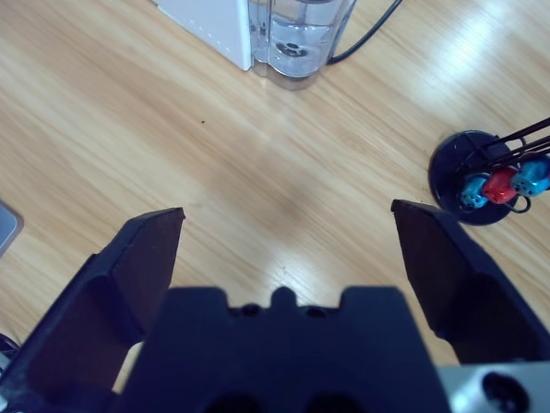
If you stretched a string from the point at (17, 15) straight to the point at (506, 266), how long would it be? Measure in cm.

Somewhere around 63.3 centimeters.

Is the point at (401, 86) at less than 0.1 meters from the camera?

Nope

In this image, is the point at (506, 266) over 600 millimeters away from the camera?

Nope

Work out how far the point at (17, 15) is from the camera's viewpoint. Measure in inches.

Close to 12.4 inches.

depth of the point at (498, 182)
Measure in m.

0.247 meters from the camera.

